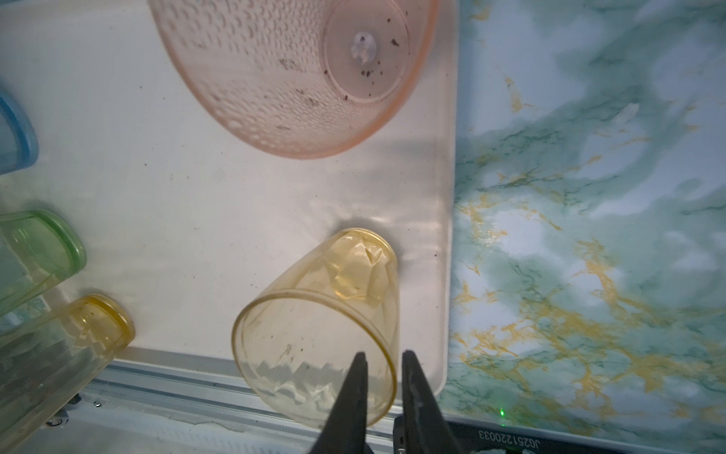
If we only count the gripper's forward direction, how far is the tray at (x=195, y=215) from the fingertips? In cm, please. About 10.9 cm.
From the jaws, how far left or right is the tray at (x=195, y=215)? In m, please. That's 0.137 m left.
